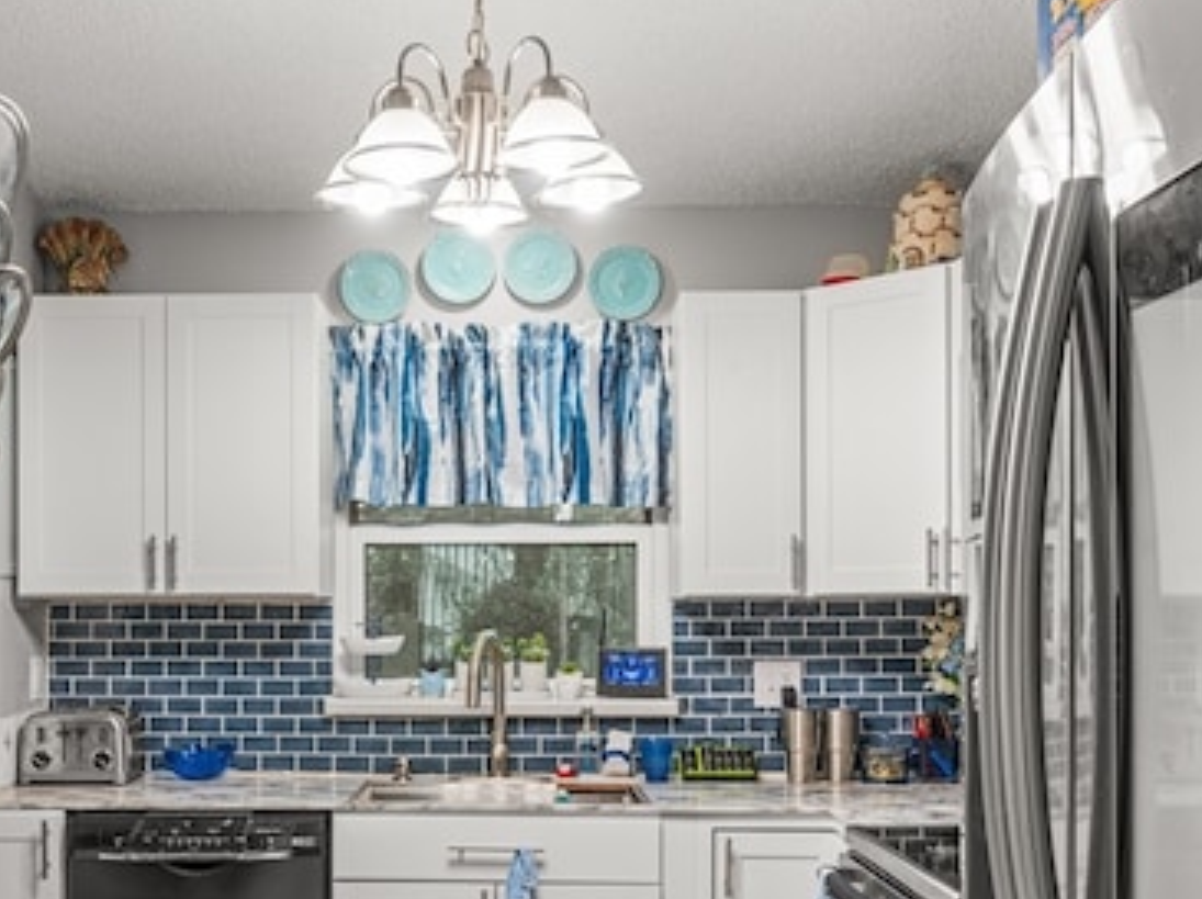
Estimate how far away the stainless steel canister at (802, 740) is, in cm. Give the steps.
Edges: (799, 706), (806, 784)
Physical size: about 22.8 cm
Size in pixels = sqrt((806 - 799)^2 + (784 - 706)^2) = 78 px
Focal length: about 1460 px
Depth = focal length * physical size / size in pixels = 1460 * 22.8 / 78 = 426.8 cm
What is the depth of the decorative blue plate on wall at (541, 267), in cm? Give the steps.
Edges: (540, 227), (540, 308)
Physical size: about 24.5 cm
Size in pixels = 308 - 227 = 81 px
Depth = focal length * physical size / size in pixels = 1460 * 24.5 / 81 = 441.6 cm
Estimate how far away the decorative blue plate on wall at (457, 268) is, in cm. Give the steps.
Edges: (417, 267), (498, 267)
Physical size: about 24.6 cm
Size in pixels = 498 - 417 = 81 px
Depth = focal length * physical size / size in pixels = 1460 * 24.6 / 81 = 443.4 cm
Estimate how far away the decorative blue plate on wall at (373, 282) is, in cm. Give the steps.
Edges: (333, 286), (411, 286)
Physical size: about 23.8 cm
Size in pixels = 411 - 333 = 78 px
Depth = focal length * physical size / size in pixels = 1460 * 23.8 / 78 = 445.5 cm
